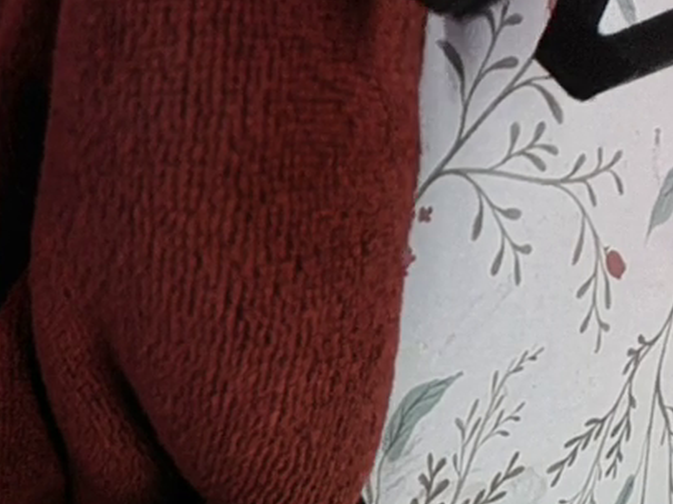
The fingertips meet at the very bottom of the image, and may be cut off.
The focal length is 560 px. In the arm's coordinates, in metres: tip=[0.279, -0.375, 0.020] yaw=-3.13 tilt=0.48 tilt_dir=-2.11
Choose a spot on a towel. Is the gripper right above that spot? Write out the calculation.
Towel: at (80, 154)
Going straight down, the gripper lands at: (266, 488)
Gap right in the picture ~ -0.027 m
Gap up in the picture ~ 0.059 m
Picture right, in the arm's axes = (cos(yaw), sin(yaw)) = (cos(-3.13), sin(-3.13)) = (-1.000, -0.012)
Picture up, in the arm's axes = (-sin(yaw), cos(yaw)) = (0.012, -1.000)
Move = gap right * picture right + gap up * picture up = -0.027 * (-1.000, -0.012) + 0.059 * (0.012, -1.000) = (0.028, -0.059) m
Goal = tip + move = (0.279, -0.375) + (0.028, -0.059) = (0.307, -0.434) m
Distance to move = sqrt(0.028**2 + (-0.059)**2) = 0.065 m
Lined up (within 0.02 m)? 0.065 >= 0.02, so no
